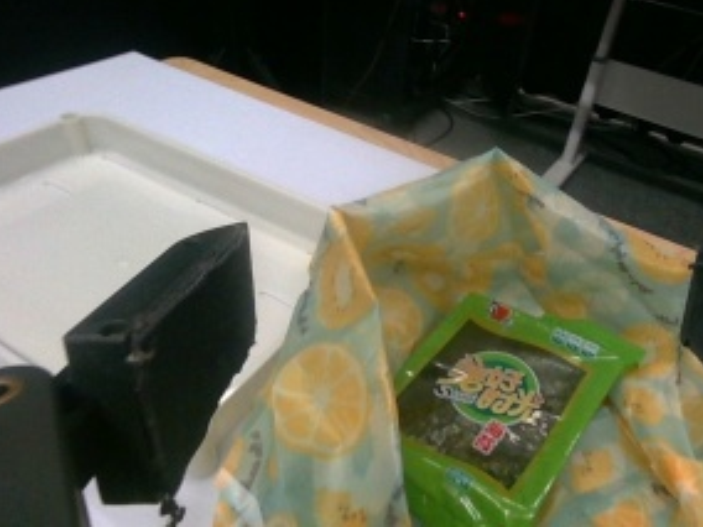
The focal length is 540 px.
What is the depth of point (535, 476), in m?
0.259
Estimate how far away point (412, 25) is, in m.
1.637
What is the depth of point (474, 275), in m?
0.360
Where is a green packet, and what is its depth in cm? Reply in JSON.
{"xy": [508, 374], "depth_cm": 31.0}
